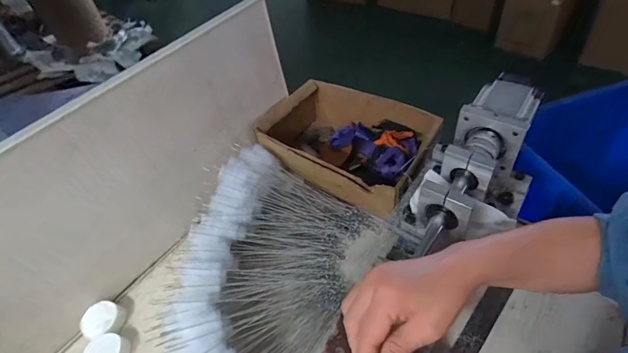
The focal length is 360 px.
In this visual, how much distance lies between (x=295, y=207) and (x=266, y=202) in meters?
0.05

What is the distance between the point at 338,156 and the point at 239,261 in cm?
29.6

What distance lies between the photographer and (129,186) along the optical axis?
49.9cm

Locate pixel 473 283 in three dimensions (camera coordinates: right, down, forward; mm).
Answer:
(134, 90, 294)

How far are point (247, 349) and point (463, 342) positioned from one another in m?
0.27

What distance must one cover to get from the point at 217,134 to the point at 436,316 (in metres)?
0.43

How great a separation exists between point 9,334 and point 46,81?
2.45 meters

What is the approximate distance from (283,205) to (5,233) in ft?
1.08

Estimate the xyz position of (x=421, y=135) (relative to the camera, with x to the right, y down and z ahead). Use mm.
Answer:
(201, -76, 658)

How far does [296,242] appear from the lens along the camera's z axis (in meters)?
0.54

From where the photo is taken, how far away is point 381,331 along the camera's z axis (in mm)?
280

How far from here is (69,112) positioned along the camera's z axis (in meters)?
0.42

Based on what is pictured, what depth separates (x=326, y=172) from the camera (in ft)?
1.88

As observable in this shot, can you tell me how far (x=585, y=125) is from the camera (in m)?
0.73

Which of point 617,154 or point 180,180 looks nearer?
point 180,180

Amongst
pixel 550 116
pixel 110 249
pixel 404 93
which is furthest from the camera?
pixel 404 93

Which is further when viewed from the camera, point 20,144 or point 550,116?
point 550,116

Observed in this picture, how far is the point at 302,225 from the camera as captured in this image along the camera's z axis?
0.56m

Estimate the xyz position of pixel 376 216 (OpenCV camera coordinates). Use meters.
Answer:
(0.103, 0.067, 0.586)

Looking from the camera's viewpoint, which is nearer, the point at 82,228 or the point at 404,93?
the point at 82,228

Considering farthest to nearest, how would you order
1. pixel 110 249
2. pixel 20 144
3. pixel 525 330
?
pixel 110 249 > pixel 525 330 > pixel 20 144

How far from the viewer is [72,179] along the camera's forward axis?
1.468ft

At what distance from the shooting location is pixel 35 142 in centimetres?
40.5
